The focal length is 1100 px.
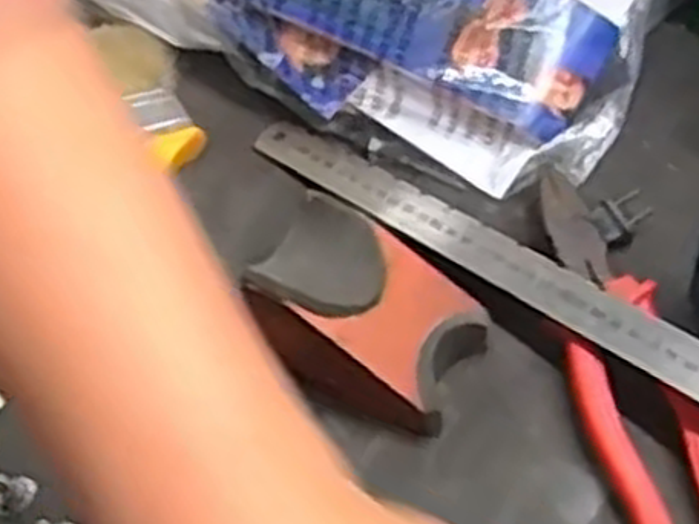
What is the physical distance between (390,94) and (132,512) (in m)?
0.357

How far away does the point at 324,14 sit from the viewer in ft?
1.956

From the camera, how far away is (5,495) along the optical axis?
429 millimetres

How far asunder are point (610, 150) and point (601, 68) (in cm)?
4.6

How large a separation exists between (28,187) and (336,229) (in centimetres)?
22.7

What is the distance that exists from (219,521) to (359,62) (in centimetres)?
35.7

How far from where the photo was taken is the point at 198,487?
0.293 metres

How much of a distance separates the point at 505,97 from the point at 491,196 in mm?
56

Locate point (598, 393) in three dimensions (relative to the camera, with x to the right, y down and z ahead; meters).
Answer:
(0.113, 0.059, 0.501)

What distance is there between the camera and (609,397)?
0.498m

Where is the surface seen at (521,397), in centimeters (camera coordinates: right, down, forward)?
(8.2, 6.3, 52.5)

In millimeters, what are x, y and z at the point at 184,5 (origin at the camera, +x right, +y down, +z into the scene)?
(-96, -151, 642)

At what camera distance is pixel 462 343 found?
1.720ft

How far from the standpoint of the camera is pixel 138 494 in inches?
11.45

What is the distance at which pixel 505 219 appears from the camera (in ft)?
1.919

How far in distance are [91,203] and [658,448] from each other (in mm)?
298

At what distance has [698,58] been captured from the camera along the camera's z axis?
25.06 inches

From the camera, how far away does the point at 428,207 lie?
1.886 feet
